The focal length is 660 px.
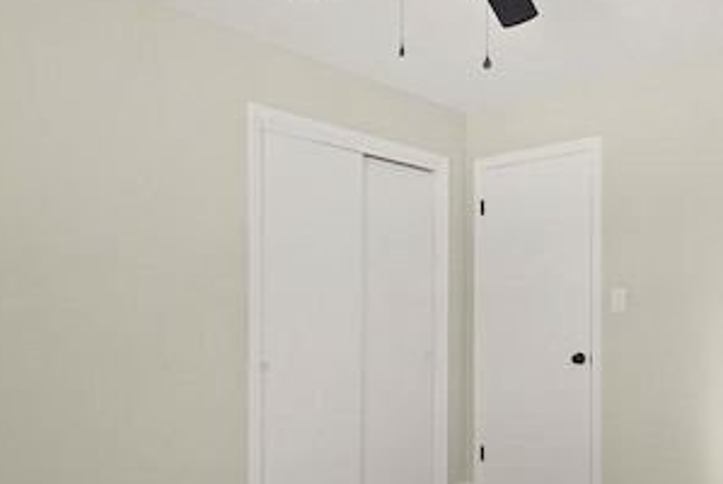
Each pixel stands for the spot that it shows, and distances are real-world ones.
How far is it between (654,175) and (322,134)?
174cm

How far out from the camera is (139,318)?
296 cm

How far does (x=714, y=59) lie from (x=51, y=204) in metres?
2.99

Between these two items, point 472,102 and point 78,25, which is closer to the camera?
point 78,25

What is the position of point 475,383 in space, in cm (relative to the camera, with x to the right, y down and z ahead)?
(74, 91, 412)

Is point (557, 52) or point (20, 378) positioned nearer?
point (20, 378)

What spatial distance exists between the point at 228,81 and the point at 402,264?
4.52 ft

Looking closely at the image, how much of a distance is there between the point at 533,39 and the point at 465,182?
4.26 feet

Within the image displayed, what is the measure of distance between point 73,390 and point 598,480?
256cm

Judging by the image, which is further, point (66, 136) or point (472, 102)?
point (472, 102)

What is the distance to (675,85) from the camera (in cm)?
325

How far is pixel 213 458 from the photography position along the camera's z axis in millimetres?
3108

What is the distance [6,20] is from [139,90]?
49 centimetres

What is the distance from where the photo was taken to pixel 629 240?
3370 mm

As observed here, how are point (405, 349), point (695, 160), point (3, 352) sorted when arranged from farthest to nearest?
point (405, 349) → point (695, 160) → point (3, 352)

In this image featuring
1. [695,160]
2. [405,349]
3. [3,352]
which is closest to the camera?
[3,352]

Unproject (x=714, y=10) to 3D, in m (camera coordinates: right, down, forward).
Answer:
(1.53, -1.00, 2.73)

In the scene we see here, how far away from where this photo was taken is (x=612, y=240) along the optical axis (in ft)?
11.3

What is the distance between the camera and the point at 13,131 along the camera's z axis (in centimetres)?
274

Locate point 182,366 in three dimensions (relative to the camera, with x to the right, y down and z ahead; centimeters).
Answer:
(-74, 56, 306)

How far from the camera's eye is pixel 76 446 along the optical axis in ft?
9.05

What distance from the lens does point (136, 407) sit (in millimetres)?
2916

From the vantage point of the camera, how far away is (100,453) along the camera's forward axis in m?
2.81
